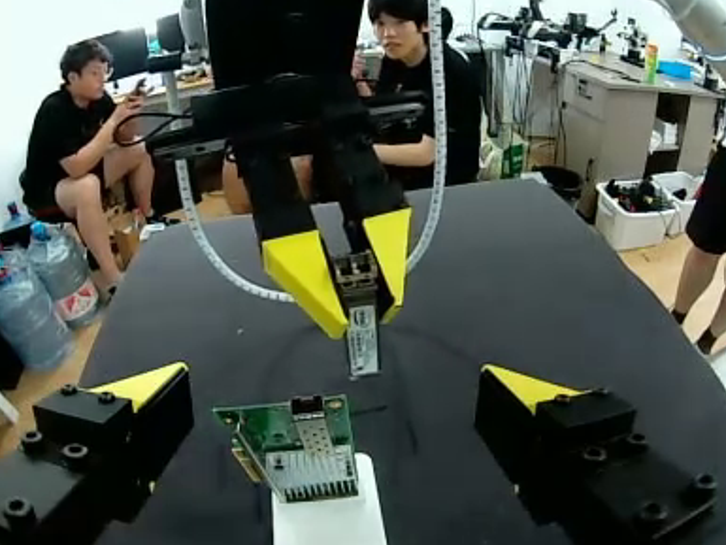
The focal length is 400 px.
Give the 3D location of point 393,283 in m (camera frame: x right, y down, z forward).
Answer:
(0.010, 0.004, 0.137)

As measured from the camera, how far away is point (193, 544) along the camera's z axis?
23.5 cm

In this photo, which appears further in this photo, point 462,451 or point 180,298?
point 180,298

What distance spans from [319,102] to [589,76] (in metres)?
1.90

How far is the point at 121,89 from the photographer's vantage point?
2.18 meters

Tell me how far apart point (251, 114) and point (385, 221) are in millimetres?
77

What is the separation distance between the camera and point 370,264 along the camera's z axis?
0.14 m

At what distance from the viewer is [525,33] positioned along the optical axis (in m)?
1.61

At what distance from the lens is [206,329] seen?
42.3 centimetres

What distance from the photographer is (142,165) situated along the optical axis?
5.694 ft

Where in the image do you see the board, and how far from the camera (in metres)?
(298, 444), 0.194 metres

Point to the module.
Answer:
(361, 334)

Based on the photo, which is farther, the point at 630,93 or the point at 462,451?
the point at 630,93

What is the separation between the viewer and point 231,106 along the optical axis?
15.5 cm

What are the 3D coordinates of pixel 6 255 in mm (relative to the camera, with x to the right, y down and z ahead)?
(-1486, -16, 1168)

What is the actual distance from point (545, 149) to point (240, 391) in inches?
100.36

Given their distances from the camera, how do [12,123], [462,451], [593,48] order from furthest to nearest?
[593,48] → [12,123] → [462,451]

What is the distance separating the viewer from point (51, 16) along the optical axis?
1748 millimetres

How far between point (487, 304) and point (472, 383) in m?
0.11
